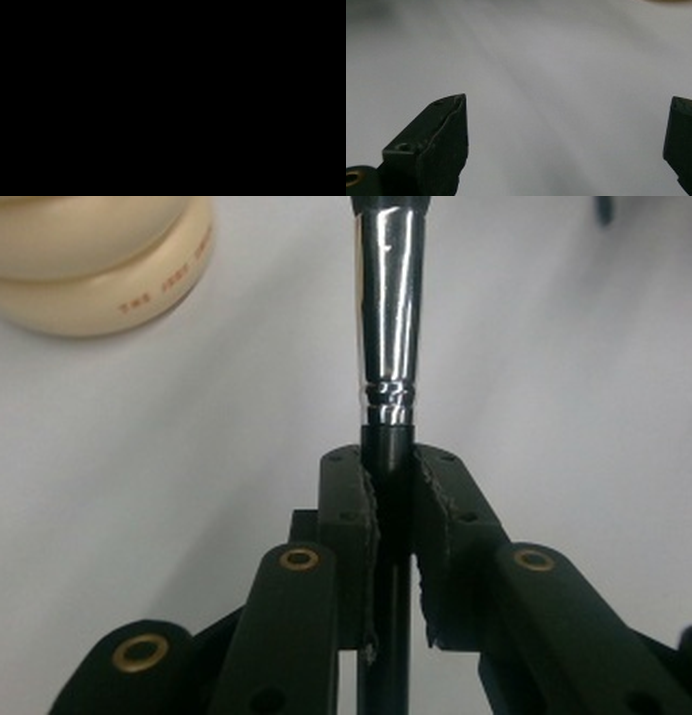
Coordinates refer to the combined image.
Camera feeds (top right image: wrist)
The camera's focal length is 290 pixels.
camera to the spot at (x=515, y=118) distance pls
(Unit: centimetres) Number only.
20.8
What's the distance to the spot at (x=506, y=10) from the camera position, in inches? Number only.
11.3
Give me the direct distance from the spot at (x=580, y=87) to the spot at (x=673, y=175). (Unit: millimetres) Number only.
84
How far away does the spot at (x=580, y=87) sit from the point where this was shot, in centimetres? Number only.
21.2
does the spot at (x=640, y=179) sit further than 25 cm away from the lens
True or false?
False.
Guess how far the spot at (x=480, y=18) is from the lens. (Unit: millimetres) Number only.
289
